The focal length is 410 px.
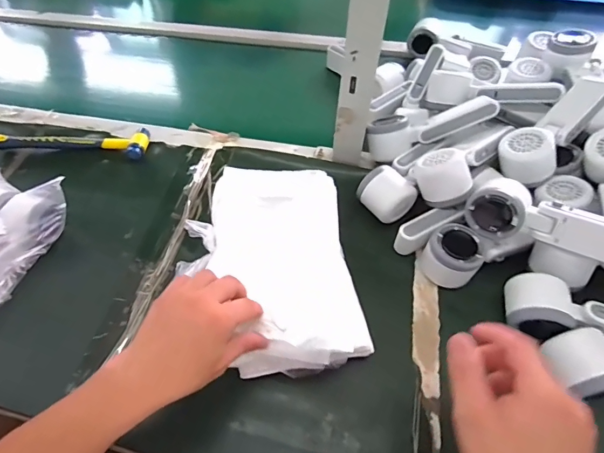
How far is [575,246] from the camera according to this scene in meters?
0.445

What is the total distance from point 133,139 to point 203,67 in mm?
1475

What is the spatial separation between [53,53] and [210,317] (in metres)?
2.028

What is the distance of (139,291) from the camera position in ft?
1.572

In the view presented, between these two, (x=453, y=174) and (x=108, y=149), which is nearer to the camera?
(x=453, y=174)

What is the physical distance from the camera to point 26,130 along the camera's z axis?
0.643 metres

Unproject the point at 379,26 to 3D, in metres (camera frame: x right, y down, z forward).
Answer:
(0.083, -0.217, 0.439)

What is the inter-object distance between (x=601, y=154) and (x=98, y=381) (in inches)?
22.48

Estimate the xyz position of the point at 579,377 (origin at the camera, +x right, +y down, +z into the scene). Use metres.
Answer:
(0.249, 0.136, 0.403)

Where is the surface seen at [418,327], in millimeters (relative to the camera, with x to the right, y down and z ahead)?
(126, 110, 470)

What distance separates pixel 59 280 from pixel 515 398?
1.753ft

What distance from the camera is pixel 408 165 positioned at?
1.781 feet

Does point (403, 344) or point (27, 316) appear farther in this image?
point (27, 316)

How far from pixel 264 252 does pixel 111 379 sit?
0.206 m

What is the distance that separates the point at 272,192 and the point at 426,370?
25.7 centimetres

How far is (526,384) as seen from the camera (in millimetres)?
289

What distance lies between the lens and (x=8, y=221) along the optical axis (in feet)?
1.488

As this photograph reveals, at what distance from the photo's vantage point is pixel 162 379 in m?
0.324

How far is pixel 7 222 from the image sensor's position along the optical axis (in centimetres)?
45.2

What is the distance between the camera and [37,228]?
0.472m

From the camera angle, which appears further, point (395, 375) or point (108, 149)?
point (108, 149)

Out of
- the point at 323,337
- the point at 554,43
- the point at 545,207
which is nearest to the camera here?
the point at 323,337

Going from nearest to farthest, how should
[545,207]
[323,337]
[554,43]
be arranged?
[323,337] → [545,207] → [554,43]
